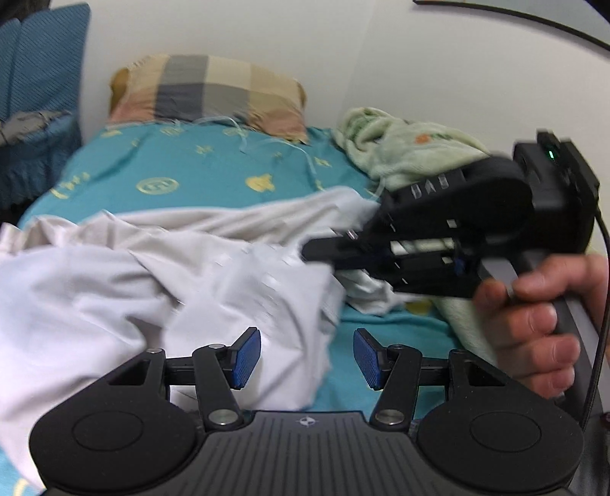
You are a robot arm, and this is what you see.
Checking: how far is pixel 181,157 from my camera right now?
0.566 m

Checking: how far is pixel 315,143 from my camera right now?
0.940 m

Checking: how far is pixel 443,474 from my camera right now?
0.039 m

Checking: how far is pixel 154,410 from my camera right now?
0.056 m

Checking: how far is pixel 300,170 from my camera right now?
0.703 m

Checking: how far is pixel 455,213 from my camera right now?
0.155 m

